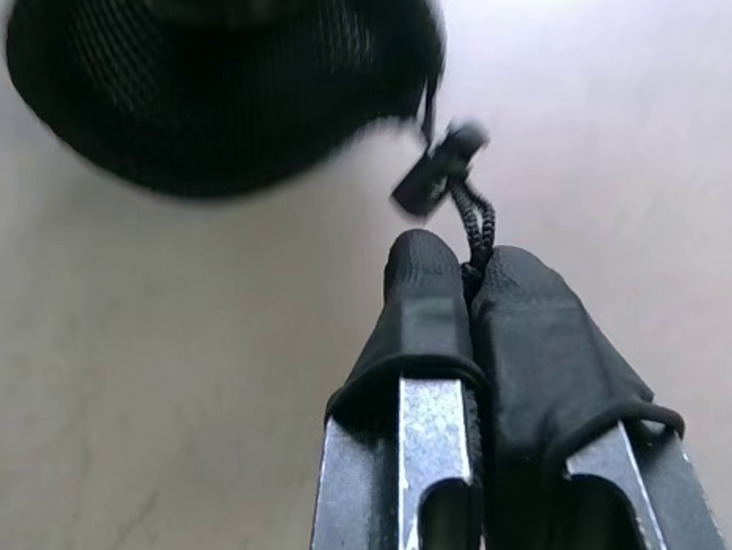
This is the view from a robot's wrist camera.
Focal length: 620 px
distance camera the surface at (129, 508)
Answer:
about 0.114 m
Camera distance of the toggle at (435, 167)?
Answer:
about 0.112 m
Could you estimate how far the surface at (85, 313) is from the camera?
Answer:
about 0.132 m
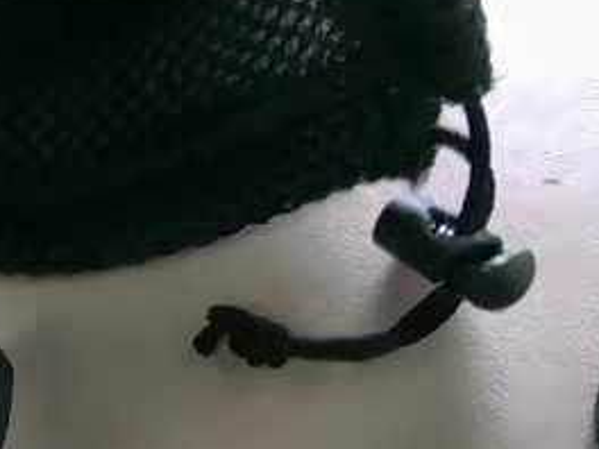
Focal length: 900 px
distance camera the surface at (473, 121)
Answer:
about 0.114 m
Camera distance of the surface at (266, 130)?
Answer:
about 0.101 m
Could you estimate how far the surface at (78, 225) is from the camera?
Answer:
about 0.098 m
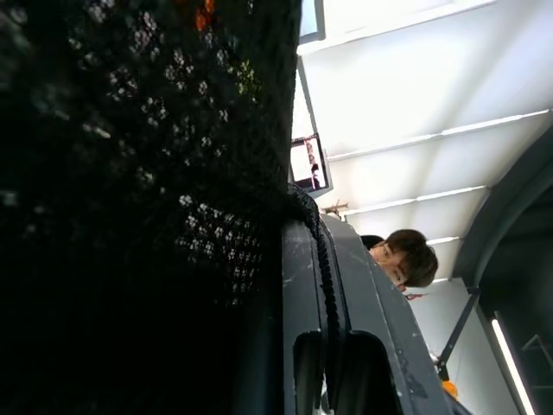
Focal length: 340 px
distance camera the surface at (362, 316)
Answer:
about 0.061 m
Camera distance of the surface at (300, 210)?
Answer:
about 0.093 m
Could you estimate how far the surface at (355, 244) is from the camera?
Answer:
about 0.077 m
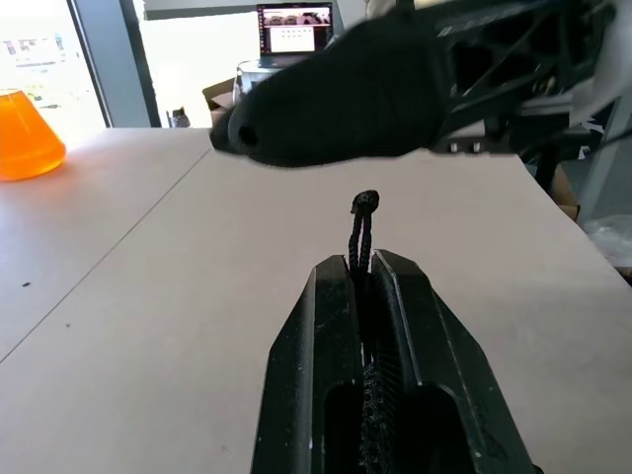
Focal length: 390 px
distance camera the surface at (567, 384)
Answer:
about 0.198 m
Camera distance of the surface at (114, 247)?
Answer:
about 0.334 m
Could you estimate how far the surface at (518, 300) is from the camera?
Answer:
about 0.253 m
